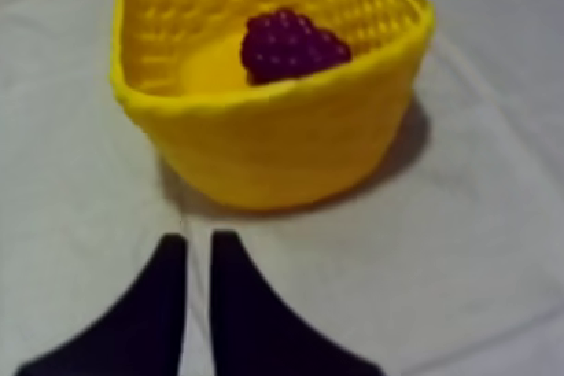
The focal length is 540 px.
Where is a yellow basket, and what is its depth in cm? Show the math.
Position in the image: (275, 144)
Endpoints: (113, 61), (419, 61)
Size in pixels = 419 - 113 = 306 px
Physical size ≈ 16.2 cm
Distance = focal length · physical size / size in pixels = 540 · 16.2 / 306 = 28.6 cm
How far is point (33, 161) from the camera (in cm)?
40.4
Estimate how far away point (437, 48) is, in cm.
39.9
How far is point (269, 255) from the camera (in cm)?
30.1
